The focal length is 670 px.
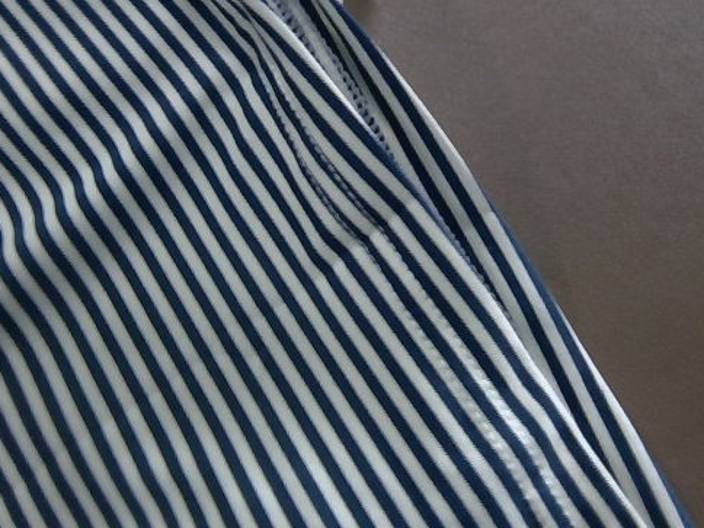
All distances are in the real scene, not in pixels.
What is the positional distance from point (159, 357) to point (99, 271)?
0.091 ft

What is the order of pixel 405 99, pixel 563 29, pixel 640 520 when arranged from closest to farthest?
pixel 640 520
pixel 405 99
pixel 563 29

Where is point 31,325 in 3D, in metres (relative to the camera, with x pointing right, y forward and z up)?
(-0.079, 0.171, -0.015)

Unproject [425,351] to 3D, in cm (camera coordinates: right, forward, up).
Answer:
(1.7, 15.8, -2.0)

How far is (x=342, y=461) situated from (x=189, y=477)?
0.115 ft

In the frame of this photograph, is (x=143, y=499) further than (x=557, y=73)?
No

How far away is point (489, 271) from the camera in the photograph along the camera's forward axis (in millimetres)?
162

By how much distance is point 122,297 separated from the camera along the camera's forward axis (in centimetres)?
17.1

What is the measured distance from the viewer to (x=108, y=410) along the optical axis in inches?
6.44

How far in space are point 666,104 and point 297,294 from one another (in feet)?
0.378

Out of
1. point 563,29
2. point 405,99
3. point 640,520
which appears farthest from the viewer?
point 563,29

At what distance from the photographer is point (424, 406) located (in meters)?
0.154

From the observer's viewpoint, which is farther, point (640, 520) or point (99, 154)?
point (99, 154)

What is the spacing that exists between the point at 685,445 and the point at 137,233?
0.145m

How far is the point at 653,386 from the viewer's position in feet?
0.539

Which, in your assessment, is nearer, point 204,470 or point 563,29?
point 204,470

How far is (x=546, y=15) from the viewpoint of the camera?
193 millimetres

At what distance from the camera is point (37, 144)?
183 millimetres

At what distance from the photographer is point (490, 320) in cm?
15.7

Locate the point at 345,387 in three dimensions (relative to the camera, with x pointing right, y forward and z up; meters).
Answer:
(-0.001, 0.159, -0.029)

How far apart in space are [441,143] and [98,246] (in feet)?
0.298

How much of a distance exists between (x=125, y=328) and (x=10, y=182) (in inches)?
2.09

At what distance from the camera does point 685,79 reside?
18.4 centimetres
